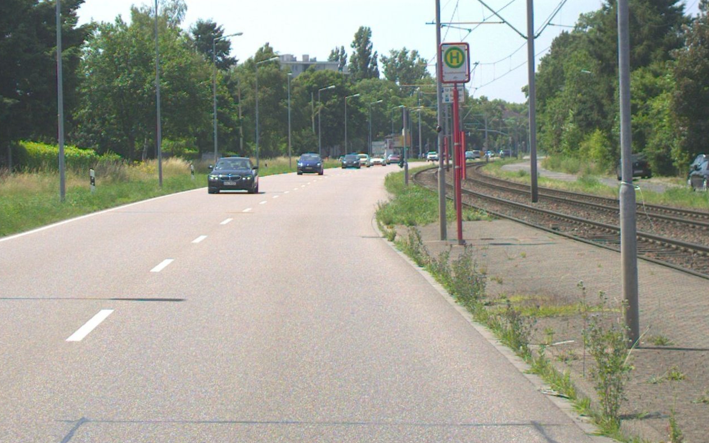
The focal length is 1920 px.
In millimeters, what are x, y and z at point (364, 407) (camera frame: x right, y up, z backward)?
(59, -1142, -11921)

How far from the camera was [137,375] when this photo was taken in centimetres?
1323

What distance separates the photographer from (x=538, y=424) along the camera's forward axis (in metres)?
11.3

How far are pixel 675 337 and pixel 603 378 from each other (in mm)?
2253

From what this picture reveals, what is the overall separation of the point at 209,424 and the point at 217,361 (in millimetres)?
3338

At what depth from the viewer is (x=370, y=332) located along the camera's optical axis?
16770 mm

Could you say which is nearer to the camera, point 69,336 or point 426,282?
point 69,336

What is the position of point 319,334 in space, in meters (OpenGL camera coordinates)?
(-0.30, -0.96, -16.48)

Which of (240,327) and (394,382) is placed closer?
(394,382)

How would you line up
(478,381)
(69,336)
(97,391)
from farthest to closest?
(69,336), (478,381), (97,391)

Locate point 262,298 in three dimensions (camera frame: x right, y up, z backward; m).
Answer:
(-0.97, -0.81, -20.37)

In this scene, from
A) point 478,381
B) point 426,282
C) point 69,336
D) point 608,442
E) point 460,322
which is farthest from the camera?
point 426,282

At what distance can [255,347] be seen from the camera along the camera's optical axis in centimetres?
1527

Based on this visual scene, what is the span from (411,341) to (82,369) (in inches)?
135

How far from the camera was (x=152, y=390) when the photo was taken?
40.9 feet

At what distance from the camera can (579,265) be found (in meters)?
24.6

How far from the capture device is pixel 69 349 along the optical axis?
1491 centimetres

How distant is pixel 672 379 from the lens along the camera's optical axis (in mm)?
12526

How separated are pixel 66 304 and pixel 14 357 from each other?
4.95 meters

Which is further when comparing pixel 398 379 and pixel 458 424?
pixel 398 379

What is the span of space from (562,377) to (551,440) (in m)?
2.54

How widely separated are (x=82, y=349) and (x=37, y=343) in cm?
62

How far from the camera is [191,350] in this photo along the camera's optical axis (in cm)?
1498
